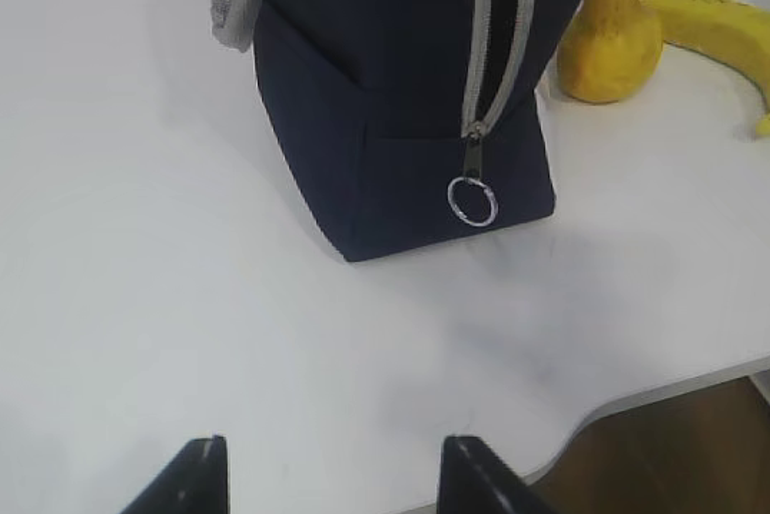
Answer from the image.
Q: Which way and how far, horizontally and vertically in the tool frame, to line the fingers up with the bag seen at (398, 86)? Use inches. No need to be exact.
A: 1 to the right / 2 up
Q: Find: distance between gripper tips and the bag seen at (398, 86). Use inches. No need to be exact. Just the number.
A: 10
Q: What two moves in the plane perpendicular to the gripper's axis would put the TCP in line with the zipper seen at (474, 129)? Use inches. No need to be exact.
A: 3 to the right / 1 up
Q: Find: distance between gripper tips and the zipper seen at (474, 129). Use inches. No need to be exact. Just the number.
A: 11
